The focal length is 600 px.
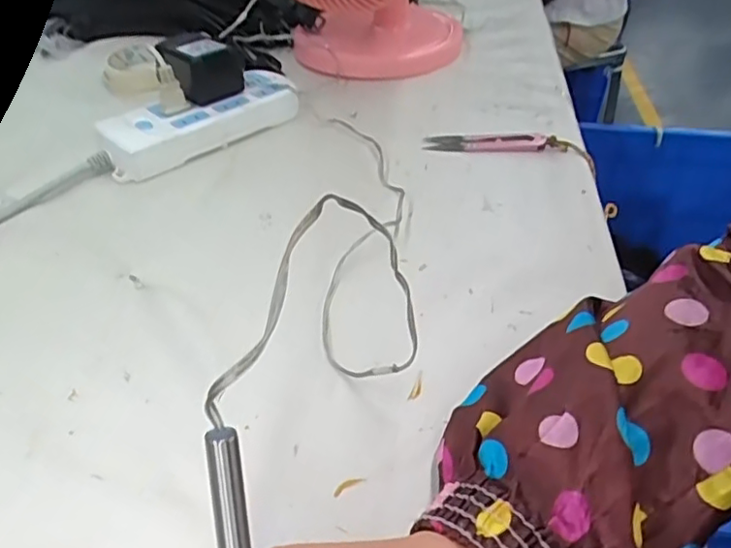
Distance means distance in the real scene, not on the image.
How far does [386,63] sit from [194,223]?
0.359 m

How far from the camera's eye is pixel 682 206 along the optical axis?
1.236 m

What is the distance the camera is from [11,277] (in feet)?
1.325

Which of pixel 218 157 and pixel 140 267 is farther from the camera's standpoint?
pixel 218 157

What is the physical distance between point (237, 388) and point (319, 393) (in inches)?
1.80

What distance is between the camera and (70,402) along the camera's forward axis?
32.5 cm

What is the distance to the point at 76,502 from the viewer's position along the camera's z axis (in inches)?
10.97

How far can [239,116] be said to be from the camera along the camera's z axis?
53.2 centimetres

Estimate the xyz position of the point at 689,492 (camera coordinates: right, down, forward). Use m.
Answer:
(0.123, 0.083, 0.229)

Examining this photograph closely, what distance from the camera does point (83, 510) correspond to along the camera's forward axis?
27.6cm

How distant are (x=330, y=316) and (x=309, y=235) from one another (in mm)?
89

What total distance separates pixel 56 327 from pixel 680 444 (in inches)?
13.40

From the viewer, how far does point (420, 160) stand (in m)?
0.517

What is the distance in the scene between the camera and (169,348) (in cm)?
35.7

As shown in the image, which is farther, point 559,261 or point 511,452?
point 559,261

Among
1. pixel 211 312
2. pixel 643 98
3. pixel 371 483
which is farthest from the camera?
pixel 643 98

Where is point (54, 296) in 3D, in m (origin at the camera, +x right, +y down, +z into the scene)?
(-0.200, 0.015, 0.388)

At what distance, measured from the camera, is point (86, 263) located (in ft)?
1.358

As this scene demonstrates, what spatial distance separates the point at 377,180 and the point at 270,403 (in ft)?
0.771

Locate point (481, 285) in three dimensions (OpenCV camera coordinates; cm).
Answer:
(7.5, 0.7, 38.8)

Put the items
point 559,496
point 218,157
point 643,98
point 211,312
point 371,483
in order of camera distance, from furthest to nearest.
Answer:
point 643,98 → point 218,157 → point 211,312 → point 371,483 → point 559,496

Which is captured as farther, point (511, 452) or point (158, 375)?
point (158, 375)

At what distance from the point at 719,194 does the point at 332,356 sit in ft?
3.802
